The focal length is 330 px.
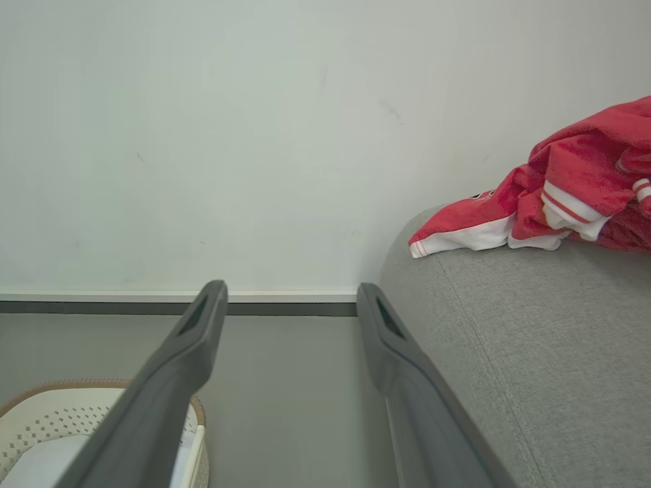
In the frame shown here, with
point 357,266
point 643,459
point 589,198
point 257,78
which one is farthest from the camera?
point 357,266

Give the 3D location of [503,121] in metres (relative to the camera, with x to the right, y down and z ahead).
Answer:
(0.272, -0.188, 0.541)

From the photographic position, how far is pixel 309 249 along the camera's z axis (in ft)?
2.156

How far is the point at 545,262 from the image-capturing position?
311 millimetres

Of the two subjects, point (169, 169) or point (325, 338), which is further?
point (325, 338)

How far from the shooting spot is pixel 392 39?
19.04 inches

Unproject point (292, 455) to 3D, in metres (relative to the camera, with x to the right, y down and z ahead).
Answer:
(-0.051, 0.328, 0.483)

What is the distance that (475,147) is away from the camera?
56.0 cm

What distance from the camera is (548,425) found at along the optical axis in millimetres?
202

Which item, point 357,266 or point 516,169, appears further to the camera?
point 357,266

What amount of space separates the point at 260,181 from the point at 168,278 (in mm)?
312

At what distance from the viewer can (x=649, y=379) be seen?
0.203m

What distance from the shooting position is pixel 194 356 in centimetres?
7.8

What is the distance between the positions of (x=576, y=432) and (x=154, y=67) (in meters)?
0.633

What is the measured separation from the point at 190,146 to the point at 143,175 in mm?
109

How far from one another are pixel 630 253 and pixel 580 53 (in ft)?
1.141

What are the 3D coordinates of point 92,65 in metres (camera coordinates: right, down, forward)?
(-0.358, -0.277, 0.487)

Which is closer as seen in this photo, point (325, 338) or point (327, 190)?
point (327, 190)

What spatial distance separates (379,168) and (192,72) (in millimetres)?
328

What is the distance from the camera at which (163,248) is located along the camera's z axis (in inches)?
25.67

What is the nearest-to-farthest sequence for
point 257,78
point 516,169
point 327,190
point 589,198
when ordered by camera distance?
point 589,198 < point 516,169 < point 257,78 < point 327,190

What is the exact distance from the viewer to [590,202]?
0.877ft

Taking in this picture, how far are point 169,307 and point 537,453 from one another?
28.50 inches
